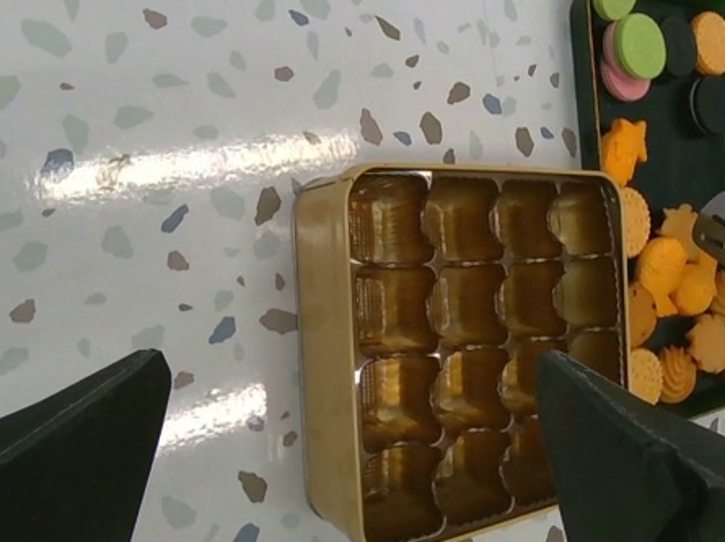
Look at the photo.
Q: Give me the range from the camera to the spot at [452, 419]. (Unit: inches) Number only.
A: 12.5
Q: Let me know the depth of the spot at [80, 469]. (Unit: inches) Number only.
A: 4.1
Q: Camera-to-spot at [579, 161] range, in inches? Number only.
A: 16.6
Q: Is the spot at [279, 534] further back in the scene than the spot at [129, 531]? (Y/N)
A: Y
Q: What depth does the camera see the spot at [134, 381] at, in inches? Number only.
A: 5.0
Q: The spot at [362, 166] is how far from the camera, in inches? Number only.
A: 11.1
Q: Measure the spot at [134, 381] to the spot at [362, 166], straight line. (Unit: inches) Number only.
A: 6.9
